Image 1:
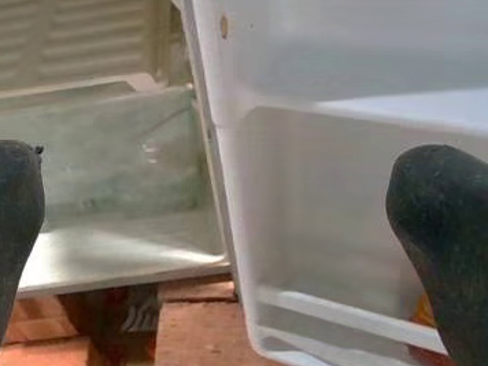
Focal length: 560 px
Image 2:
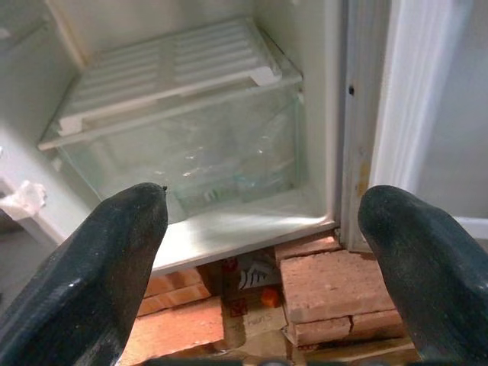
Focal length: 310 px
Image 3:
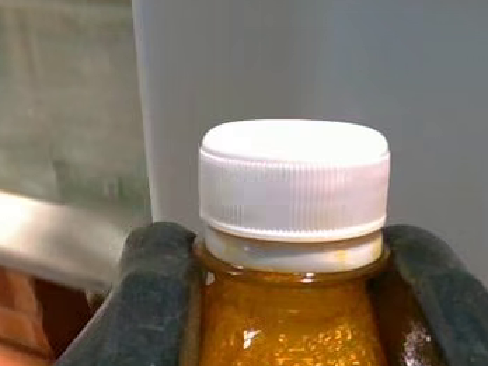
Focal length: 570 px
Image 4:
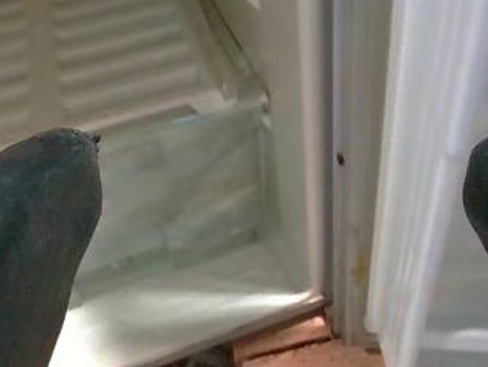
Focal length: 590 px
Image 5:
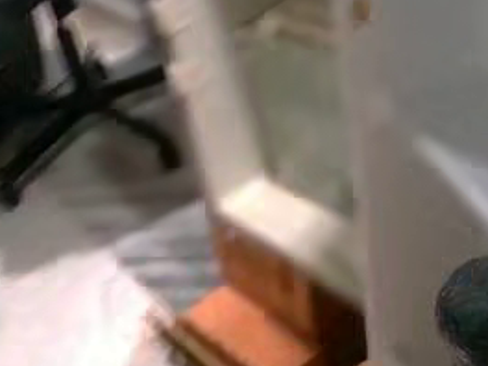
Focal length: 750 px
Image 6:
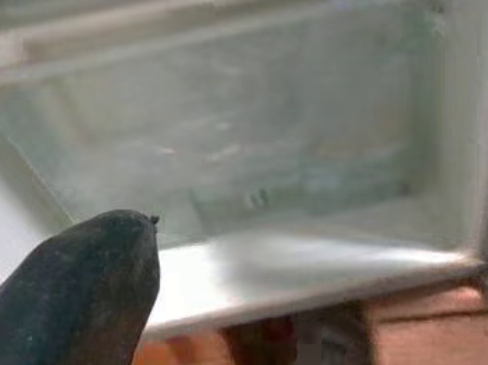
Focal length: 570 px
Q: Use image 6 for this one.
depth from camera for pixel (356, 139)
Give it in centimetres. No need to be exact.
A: 52 cm
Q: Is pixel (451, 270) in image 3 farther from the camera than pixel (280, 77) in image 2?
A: No
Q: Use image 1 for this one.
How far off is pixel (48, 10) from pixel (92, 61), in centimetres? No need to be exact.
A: 16 cm
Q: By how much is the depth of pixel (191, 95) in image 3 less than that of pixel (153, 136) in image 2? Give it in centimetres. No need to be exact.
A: 23 cm
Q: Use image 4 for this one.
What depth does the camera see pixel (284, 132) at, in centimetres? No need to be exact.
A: 53 cm
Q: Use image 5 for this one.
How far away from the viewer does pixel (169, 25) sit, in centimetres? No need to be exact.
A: 85 cm
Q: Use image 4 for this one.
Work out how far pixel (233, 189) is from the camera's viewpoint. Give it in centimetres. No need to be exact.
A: 64 cm
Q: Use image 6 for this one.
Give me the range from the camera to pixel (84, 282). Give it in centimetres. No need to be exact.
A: 7 cm
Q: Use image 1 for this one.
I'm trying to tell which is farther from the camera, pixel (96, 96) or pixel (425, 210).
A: Pixel (96, 96)
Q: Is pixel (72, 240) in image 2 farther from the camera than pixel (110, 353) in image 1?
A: No
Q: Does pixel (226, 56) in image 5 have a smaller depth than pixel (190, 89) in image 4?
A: No
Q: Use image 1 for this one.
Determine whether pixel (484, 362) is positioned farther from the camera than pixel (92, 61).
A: No
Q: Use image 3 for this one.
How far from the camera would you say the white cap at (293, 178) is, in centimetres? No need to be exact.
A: 7 cm
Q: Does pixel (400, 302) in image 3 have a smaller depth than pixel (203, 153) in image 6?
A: Yes
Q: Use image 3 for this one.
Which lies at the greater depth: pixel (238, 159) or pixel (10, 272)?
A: Pixel (10, 272)
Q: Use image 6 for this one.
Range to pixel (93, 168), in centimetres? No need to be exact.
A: 52 cm
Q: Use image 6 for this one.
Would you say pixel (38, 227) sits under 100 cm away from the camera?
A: Yes
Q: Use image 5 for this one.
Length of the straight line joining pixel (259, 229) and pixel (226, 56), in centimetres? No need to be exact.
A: 22 cm
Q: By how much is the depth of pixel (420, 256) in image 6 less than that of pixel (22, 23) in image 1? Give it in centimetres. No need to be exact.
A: 20 cm
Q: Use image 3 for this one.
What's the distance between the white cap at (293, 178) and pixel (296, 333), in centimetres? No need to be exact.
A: 2 cm
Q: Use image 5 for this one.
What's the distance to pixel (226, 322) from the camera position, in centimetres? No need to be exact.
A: 110 cm
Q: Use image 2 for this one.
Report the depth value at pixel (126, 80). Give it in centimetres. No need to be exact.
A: 48 cm
